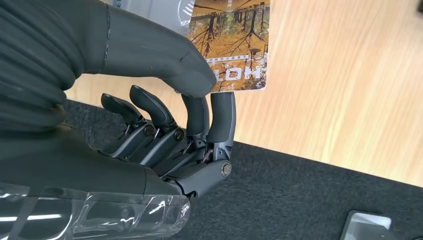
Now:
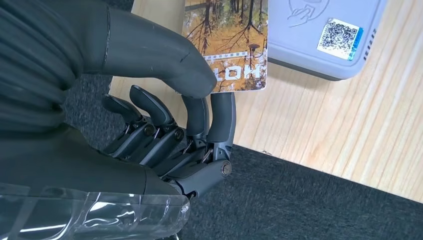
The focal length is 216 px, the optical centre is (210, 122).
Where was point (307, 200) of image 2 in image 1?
[248, 178]
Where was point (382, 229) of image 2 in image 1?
[308, 195]
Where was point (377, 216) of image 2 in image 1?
[304, 185]
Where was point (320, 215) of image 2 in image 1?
[260, 189]
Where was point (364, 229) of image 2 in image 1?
[295, 197]
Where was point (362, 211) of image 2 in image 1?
[293, 182]
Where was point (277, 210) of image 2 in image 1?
[224, 189]
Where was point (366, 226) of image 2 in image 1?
[296, 194]
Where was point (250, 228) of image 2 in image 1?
[201, 209]
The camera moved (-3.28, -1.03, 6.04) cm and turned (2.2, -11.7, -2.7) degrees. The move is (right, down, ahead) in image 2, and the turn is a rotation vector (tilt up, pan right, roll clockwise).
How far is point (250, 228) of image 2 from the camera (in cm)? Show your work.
In image 1: (201, 209)
Lens distortion: small
Corrected for the turn = (201, 209) rotated by (-2.2, 11.7, 2.7) degrees = (241, 220)
Parallax in x = 241 - 250 = -9 px, too small to triangulate
Depth ≈ 90.7 cm
